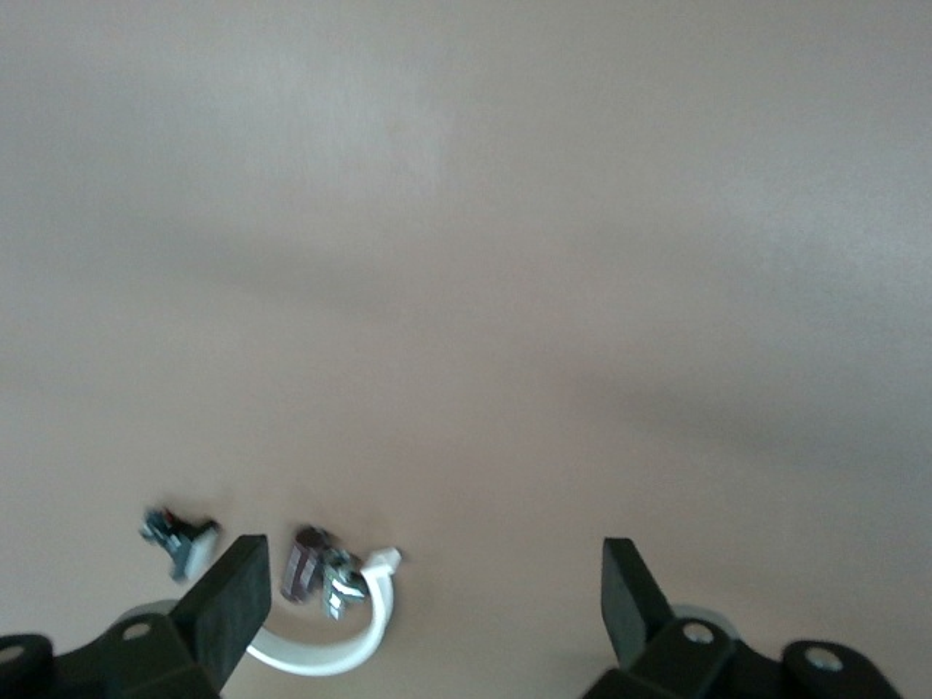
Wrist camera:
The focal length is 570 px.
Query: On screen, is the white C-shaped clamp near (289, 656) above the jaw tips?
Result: No.
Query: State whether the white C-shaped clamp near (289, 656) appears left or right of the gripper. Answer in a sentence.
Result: In the photo, the white C-shaped clamp near (289, 656) is found to the left of the gripper.
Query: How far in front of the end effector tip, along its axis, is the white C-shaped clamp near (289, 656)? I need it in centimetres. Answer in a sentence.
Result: The forward offset of the white C-shaped clamp near (289, 656) from the gripper's fingertips along the gripper's axis is 33.4 cm.
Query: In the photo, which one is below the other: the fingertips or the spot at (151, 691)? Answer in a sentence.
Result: The spot at (151, 691) appears below the fingertips in the photo.
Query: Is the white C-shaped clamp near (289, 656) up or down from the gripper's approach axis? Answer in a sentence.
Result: In gripper coordinates, pointing straight at the white C-shaped clamp near (289, 656) requires the gripper to move down.
